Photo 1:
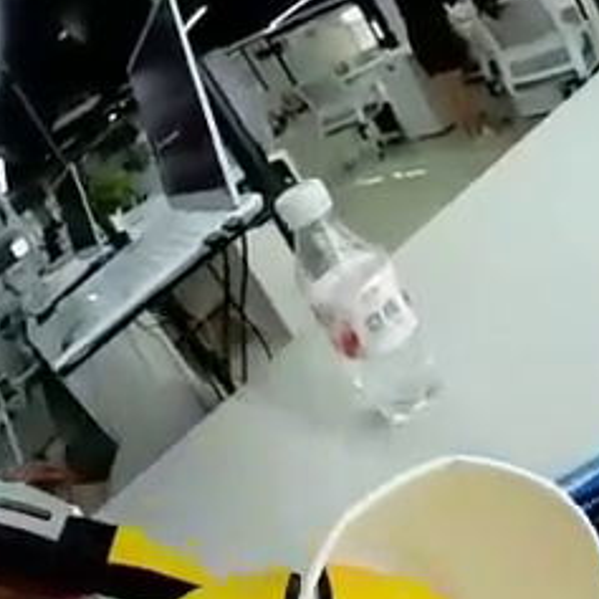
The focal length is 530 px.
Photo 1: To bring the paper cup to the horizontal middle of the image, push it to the left.
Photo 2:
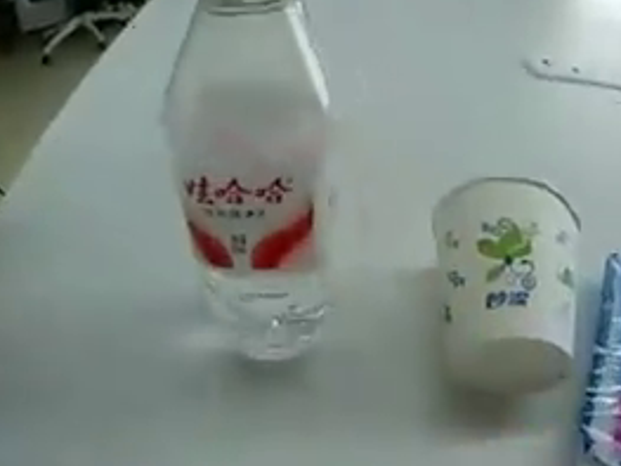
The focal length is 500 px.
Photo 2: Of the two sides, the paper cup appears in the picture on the right.
